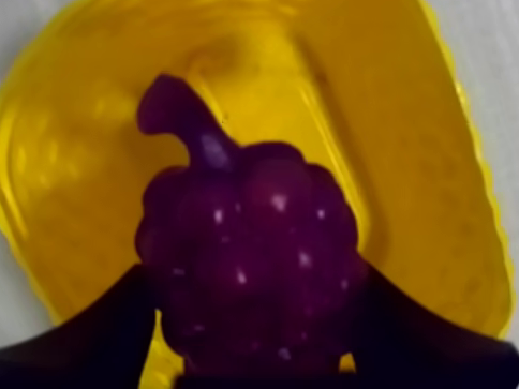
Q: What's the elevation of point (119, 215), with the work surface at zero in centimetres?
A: 3.6
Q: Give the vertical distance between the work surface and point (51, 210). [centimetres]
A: 8.1
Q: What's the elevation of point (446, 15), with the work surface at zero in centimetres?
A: 0.0
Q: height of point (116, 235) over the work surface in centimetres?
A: 4.6
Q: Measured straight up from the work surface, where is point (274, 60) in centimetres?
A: 0.0
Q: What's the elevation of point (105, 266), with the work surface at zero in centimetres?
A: 6.8
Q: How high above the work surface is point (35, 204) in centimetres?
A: 9.1
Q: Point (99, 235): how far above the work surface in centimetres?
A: 5.8
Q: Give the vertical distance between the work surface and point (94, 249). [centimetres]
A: 6.8
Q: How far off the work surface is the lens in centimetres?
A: 25.3
